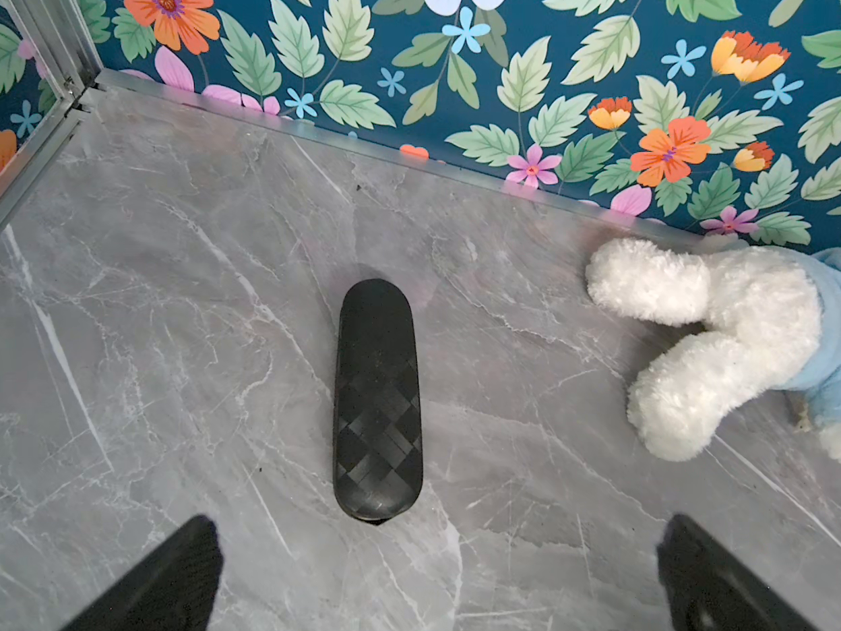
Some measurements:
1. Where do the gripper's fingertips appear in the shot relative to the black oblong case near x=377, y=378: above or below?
below
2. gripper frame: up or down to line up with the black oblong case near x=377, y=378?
down
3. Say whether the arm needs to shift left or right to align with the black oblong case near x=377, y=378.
left
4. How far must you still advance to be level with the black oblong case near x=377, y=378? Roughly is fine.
8in
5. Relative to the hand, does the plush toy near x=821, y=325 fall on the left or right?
right
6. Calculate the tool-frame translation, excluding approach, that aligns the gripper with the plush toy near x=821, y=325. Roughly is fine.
12in to the right / 4in down
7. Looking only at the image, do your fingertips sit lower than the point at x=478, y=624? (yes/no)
no
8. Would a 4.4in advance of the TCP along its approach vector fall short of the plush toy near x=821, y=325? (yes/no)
yes
